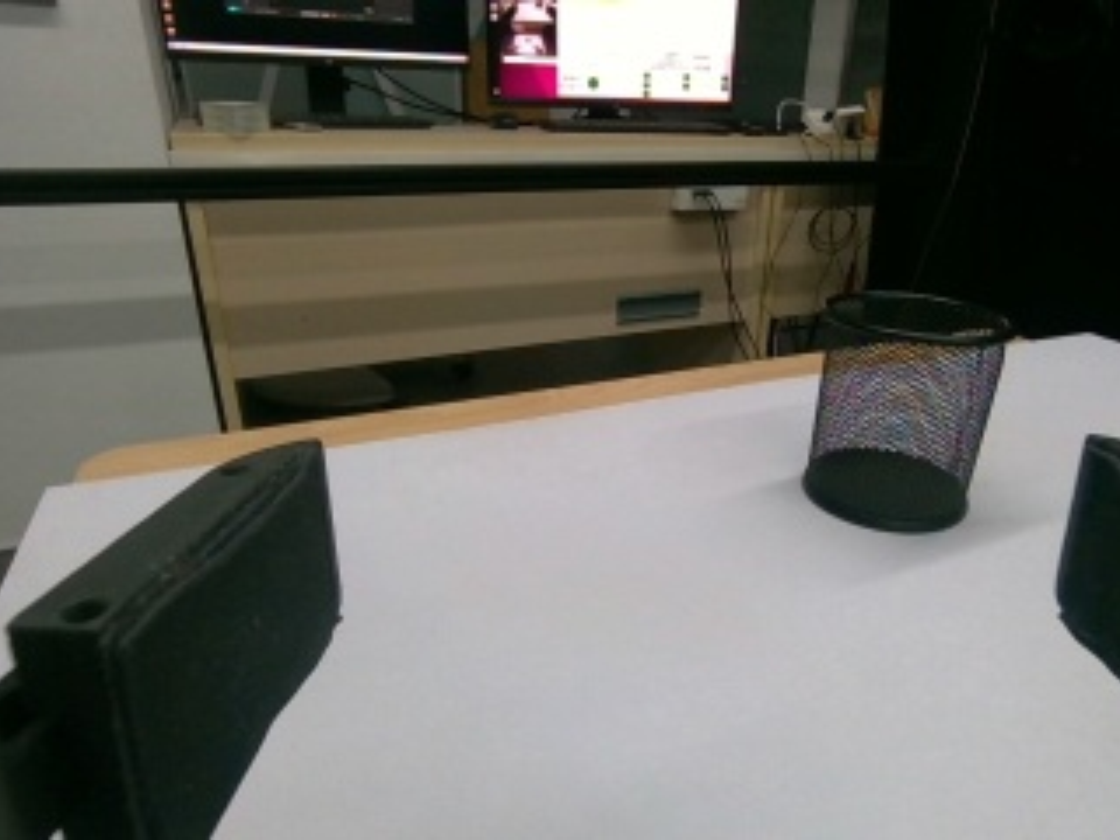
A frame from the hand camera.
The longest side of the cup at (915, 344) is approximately 4.8 inches.
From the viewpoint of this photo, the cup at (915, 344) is 12.8 inches away.
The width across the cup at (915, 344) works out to 3.0 inches.
